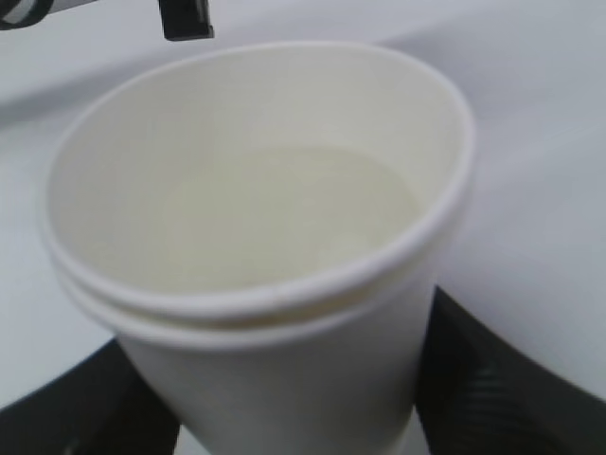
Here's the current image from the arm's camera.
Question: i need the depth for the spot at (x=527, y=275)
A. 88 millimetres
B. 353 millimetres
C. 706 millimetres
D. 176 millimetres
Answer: D.

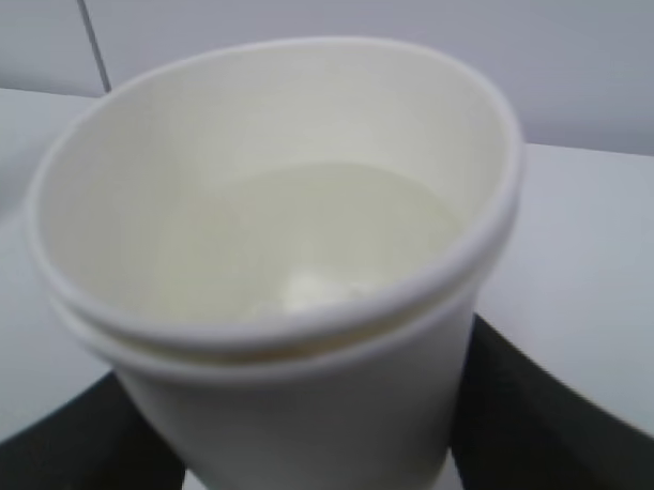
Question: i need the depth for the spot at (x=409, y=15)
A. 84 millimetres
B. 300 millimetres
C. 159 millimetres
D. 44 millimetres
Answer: B.

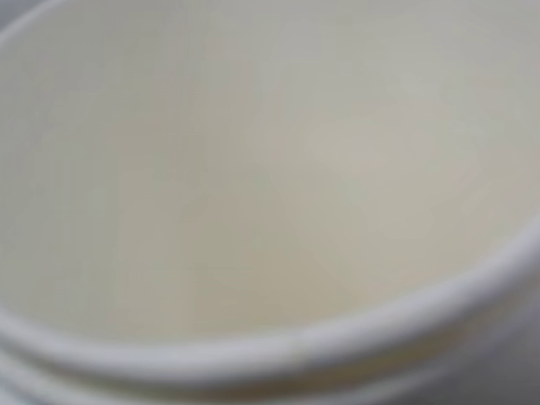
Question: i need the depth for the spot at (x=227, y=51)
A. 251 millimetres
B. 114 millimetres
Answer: B.

